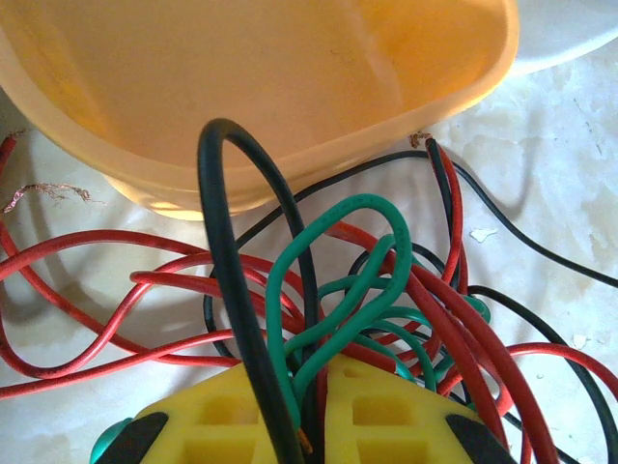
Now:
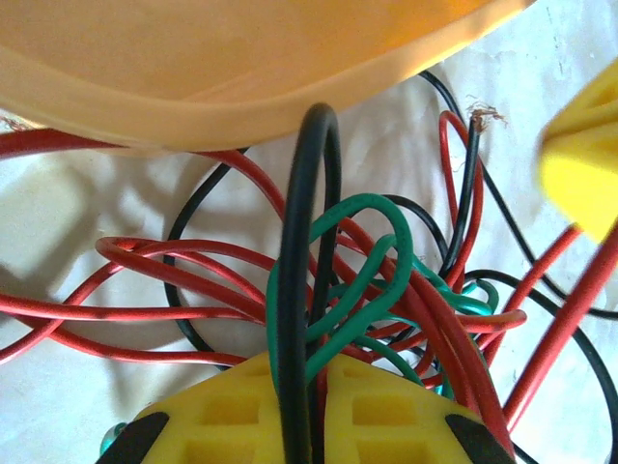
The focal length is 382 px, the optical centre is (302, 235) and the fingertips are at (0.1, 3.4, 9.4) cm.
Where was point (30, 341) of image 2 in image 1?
[97, 345]
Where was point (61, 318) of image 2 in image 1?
[114, 325]
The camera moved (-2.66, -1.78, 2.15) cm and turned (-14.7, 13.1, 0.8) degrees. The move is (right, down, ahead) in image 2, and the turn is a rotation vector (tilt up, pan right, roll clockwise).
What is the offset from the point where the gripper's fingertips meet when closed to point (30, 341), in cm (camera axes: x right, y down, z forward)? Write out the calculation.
In image 1: (97, 345)
Lens distortion: small
Corrected for the turn = (97, 345) rotated by (14.7, -13.1, -0.8) degrees = (-19, 257)
Shift in y = 257 - 341 = -84 px
Pixels from centre = 257 - 235 = 22 px
Depth = (focal length × move down - pixels from centre × move ahead) / shift = (382 × (-1.78) - 22 × 2.15) / (-84) = (-679.96 - 47.3) / (-84) = -727.26 / (-84) = 8.7 cm
Right of the camera = (x - centre x) × depth / focal length = (30 - 302) × 8.7 / 382 = -6.2 cm
Down from the camera = (y - centre y) × depth / focal length = (341 - 235) × 8.7 / 382 = 2.4 cm
From the fingertips = (right, down, depth) - fingertips = (-6.2, 2.4, 8.7) - (0.1, 3.4, 9.4) = (-6.3, -1.0, -0.7) cm
If I closed now, would that point be between the fingertips? no
